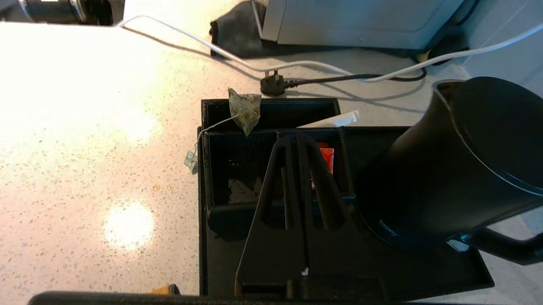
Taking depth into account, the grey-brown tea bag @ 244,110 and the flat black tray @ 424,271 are 30 cm apart.
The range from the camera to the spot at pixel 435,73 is 53 cm.
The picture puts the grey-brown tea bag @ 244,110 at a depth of 27 cm.
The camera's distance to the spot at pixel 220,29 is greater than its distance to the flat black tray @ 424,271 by 11 cm.
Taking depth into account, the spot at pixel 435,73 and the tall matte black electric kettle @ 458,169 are 39 cm apart.
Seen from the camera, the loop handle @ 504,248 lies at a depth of 30 cm.
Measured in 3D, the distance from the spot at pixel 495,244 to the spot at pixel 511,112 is 16 cm.
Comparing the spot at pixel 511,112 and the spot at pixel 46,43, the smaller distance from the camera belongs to the spot at pixel 511,112.
